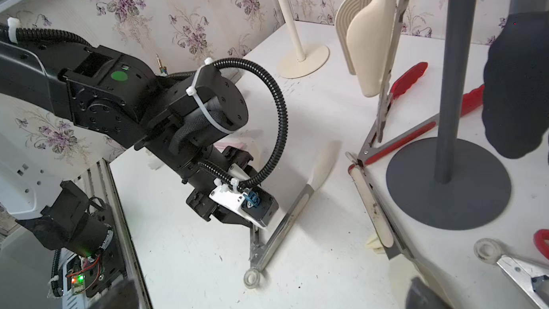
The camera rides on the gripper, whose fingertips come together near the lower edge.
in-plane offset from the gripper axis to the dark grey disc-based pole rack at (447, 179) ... Right 23.6 centimetres / down 10.8 centimetres
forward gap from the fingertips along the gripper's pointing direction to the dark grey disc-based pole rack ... 23.5 centimetres
